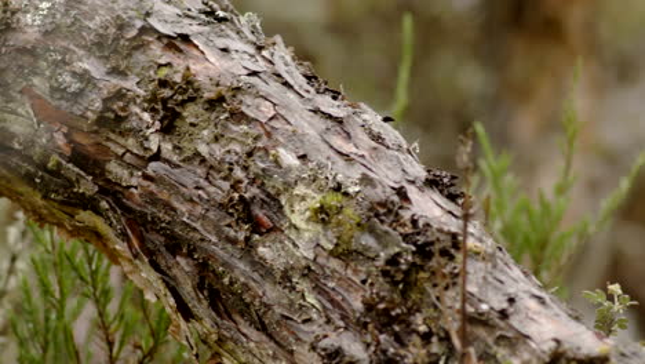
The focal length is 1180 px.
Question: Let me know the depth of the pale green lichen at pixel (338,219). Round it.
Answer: Approx. 71 cm.

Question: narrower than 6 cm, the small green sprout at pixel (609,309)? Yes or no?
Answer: Yes.

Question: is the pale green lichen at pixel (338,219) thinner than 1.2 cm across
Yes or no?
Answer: No.

